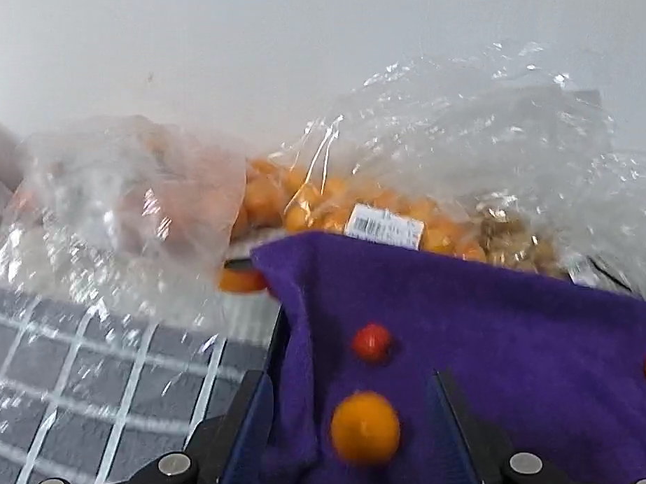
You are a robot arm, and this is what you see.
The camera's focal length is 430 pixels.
After applying np.flipud to the image, which would appear lower, the small orange seen at (365, 422) or the small red fruit seen at (374, 340)? -> The small red fruit.
Working up from the photo's lower edge, would the small orange seen at (365, 422) be met sooner than the small red fruit seen at (374, 340)? -> Yes.
